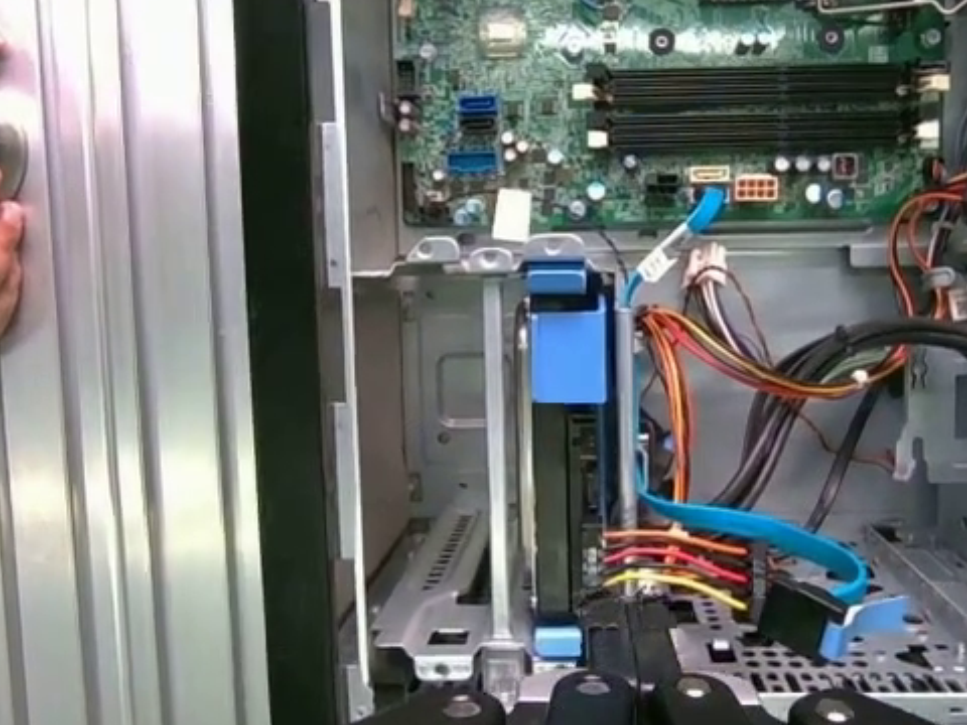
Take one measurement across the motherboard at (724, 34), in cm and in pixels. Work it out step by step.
Real size: about 24.5 cm
Opposite edges: (395, 34), (943, 34)
Size in the image = 943 - 395 = 548 px
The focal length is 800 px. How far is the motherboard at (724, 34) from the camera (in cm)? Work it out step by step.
Depth = focal length * real size / size in the image = 800 * 24.5 / 548 = 35.8 cm
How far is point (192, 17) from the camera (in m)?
0.381
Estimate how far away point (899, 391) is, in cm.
37.5
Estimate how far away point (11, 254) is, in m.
0.380
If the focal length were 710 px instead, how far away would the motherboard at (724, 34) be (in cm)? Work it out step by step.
Depth = focal length * real size / size in the image = 710 * 24.5 / 548 = 31.7 cm
